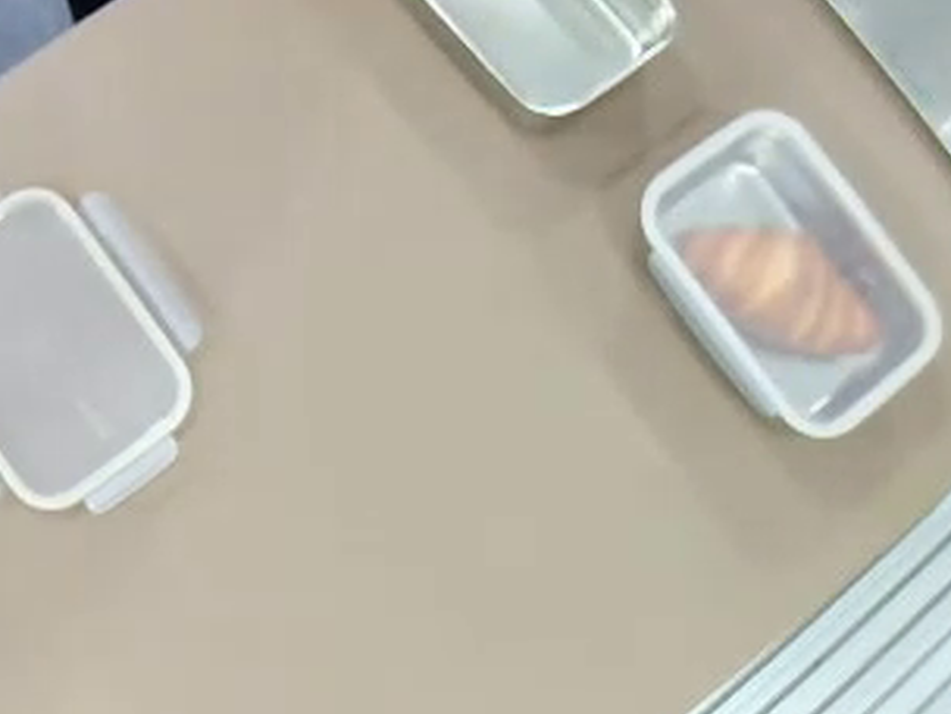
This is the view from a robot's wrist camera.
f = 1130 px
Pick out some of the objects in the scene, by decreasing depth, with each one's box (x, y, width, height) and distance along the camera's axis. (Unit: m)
clear plastic container: [641, 110, 301, 328]; 0.709 m
croissant: [679, 229, 203, 128]; 0.670 m

